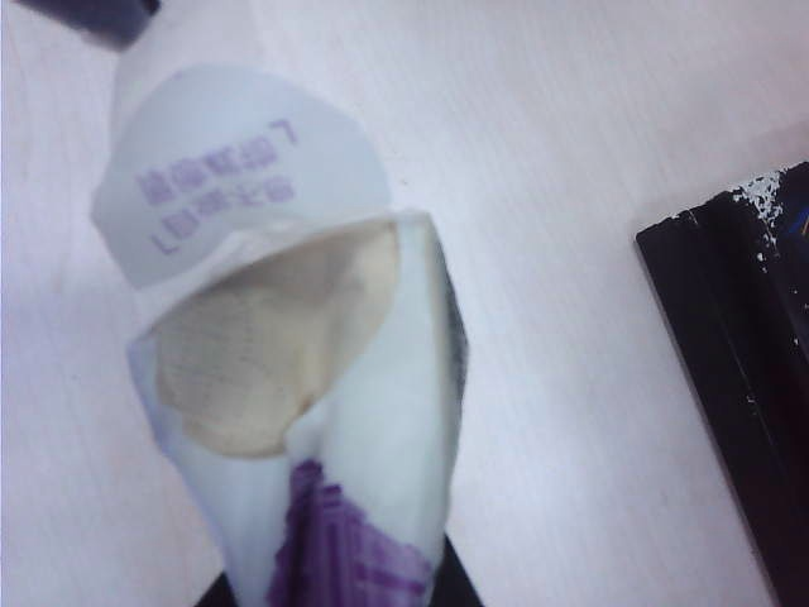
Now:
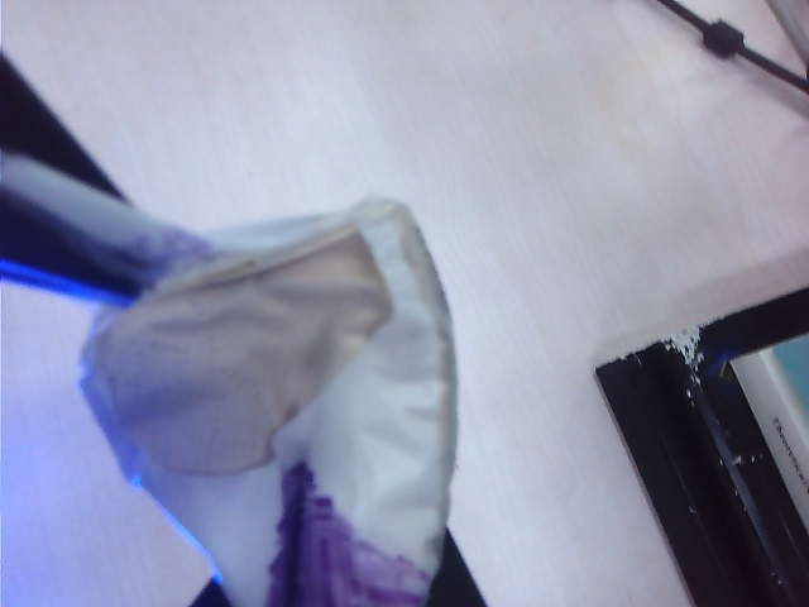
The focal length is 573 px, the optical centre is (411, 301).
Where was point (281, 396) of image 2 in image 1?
moved
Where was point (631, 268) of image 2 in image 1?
[686, 110]
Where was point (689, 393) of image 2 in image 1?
[760, 256]
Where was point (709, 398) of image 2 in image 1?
[786, 264]
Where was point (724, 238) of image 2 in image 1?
[804, 73]
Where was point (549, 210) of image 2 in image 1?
[585, 36]
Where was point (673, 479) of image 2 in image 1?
[727, 364]
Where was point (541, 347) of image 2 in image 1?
[569, 209]
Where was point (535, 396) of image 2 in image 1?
[559, 268]
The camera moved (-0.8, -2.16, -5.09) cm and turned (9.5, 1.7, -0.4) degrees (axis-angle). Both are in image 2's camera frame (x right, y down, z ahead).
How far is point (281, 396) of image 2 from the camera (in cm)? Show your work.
In image 1: it moved, so can't triangulate
Estimated depth ≈ 8.0 cm
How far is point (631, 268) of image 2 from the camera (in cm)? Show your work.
In image 1: (686, 110)
Lens distortion: small
Corrected for the turn = (686, 110) rotated by (-9.5, -1.7, 0.4) degrees = (656, 214)
Parallax in y = 214 - 268 = -54 px
Pixels from centre = 214 - 301 = -87 px
Depth = (focal length · move down - pixels from centre · move ahead) / parallax = (573 · (-2.16) - (-87) · (-5.09)) / (-54) = (-1237.68 - 442.83) / (-54) = -1680.51 / (-54) = 31.1 cm
